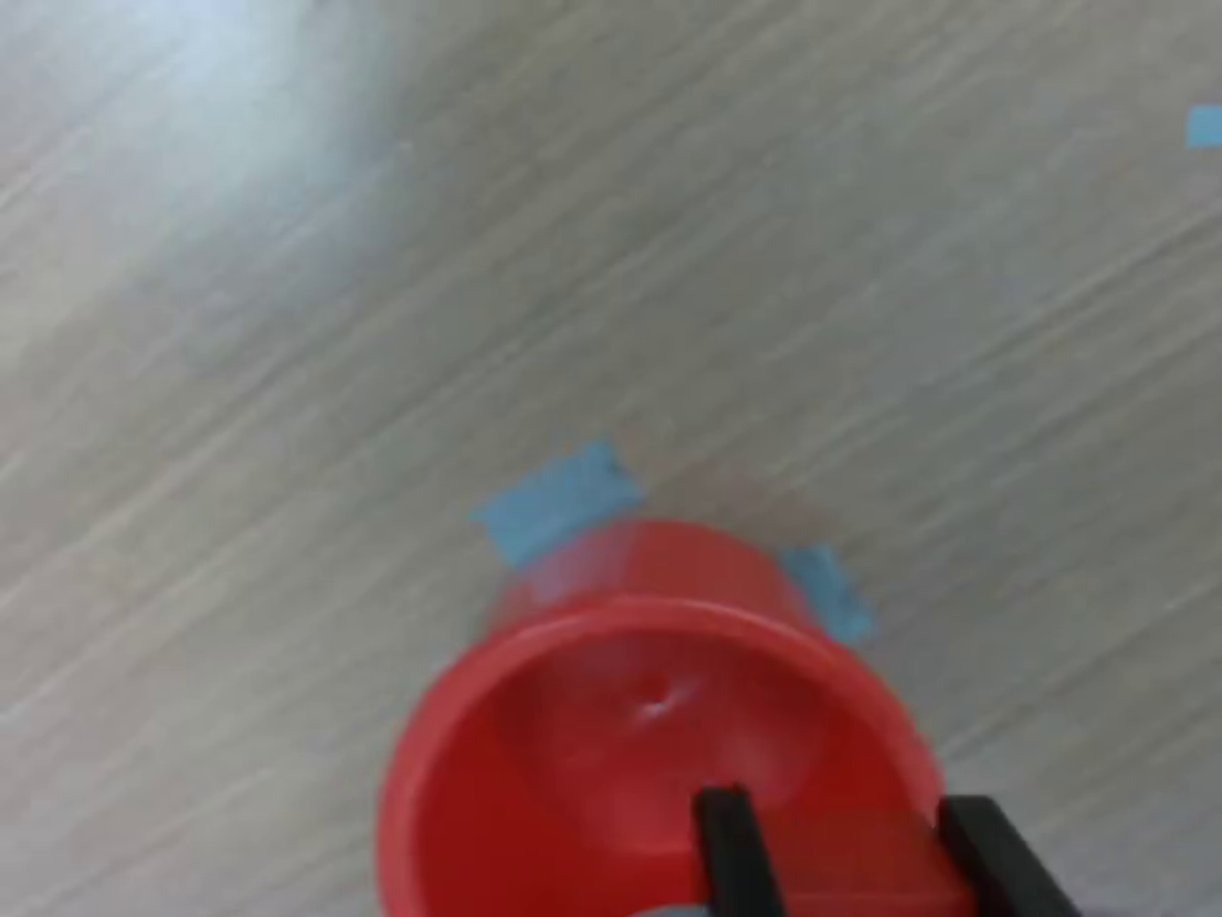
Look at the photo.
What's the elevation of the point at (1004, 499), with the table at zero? 0.000 m.
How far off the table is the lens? 0.246 m.
